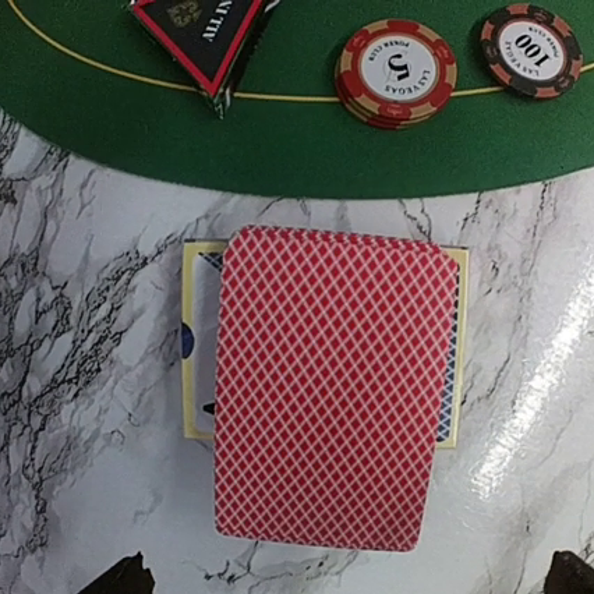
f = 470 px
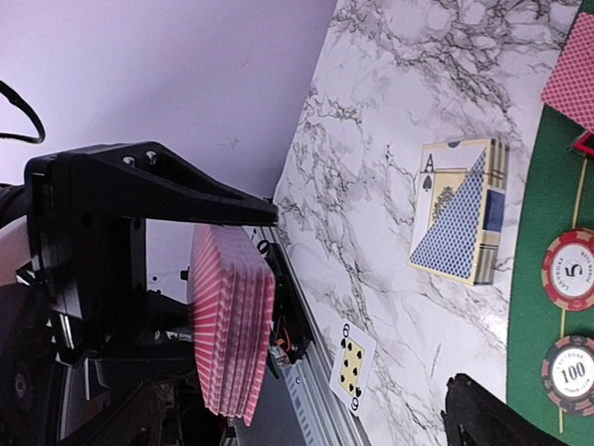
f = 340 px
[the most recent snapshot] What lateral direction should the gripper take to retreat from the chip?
Left.
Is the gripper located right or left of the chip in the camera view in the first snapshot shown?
Left.
